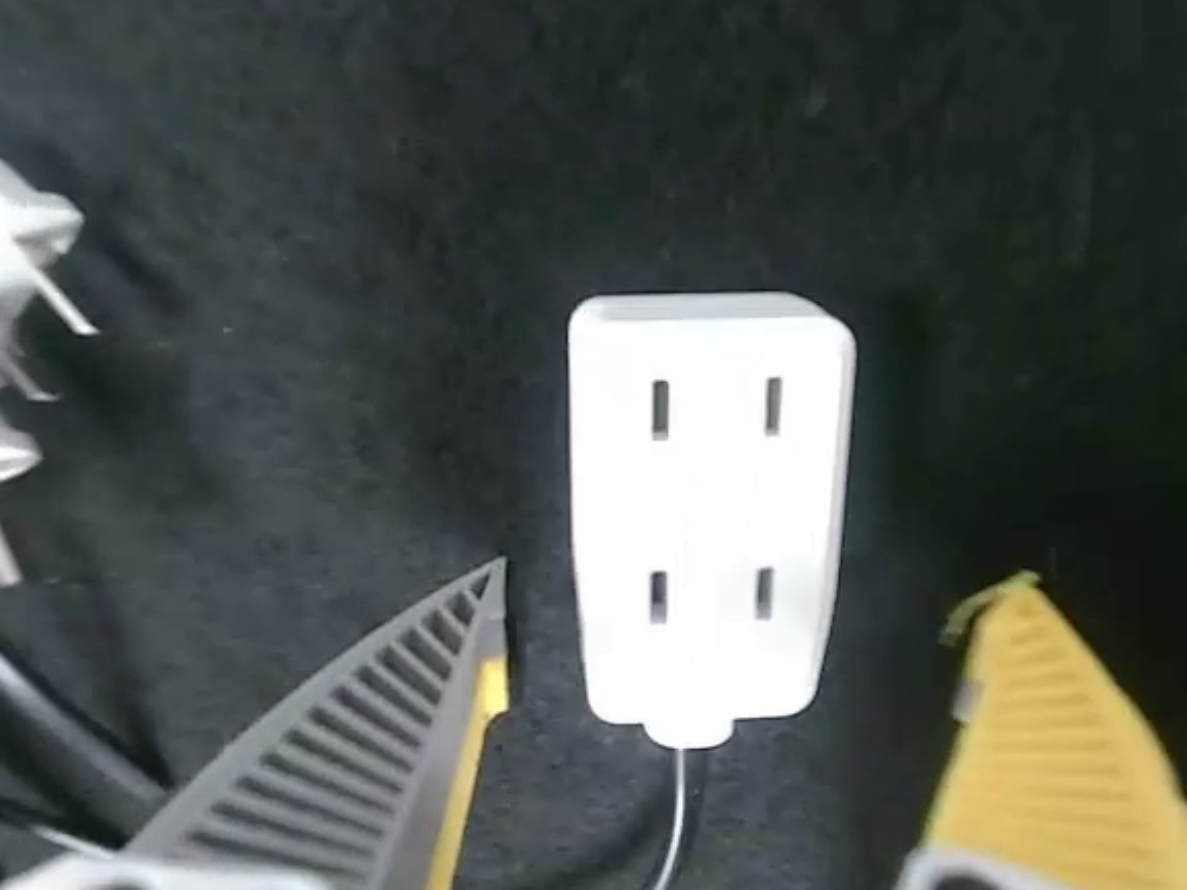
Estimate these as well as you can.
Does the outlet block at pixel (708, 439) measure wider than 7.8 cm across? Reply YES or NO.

NO

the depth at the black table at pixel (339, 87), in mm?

Roughly 117 mm.

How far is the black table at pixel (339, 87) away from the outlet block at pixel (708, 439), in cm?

They're about 6.4 cm apart.

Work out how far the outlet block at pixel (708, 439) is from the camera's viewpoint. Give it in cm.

Approximately 10.8 cm.

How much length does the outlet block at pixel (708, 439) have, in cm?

Approximately 5.9 cm.

